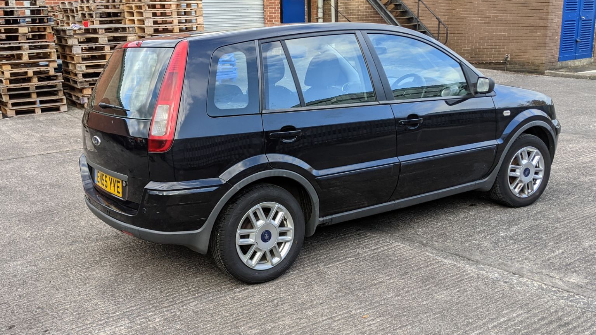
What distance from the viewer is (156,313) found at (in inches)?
144

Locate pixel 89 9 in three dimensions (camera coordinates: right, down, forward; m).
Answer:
(-3.96, -3.01, 11.31)

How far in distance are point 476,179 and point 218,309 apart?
8.57ft

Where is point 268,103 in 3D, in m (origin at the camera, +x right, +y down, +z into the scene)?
(-0.20, -0.42, 3.97)

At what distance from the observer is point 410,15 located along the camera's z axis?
59.1ft

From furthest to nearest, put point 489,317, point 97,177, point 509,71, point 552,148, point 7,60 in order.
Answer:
point 509,71, point 7,60, point 552,148, point 97,177, point 489,317

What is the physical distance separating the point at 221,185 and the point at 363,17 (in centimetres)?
1735

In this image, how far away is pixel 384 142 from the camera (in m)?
4.47

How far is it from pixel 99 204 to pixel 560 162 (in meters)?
5.29

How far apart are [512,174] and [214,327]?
125 inches

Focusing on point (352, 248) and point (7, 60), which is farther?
point (7, 60)

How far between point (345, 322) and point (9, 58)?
1019 centimetres

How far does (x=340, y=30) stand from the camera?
4473 millimetres

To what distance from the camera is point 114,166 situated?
394cm

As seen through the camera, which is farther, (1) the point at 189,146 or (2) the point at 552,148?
(2) the point at 552,148

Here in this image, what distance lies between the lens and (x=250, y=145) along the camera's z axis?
12.6 feet

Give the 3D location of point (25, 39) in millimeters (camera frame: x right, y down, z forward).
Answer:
(-4955, -2337, 10772)

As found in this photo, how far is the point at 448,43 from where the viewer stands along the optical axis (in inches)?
709

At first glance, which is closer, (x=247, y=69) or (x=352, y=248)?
(x=247, y=69)

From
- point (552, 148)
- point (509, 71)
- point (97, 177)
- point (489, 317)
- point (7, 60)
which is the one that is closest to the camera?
point (489, 317)

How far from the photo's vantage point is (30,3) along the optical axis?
10.8 metres

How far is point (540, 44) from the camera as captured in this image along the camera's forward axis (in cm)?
1586

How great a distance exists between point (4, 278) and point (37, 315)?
741 mm
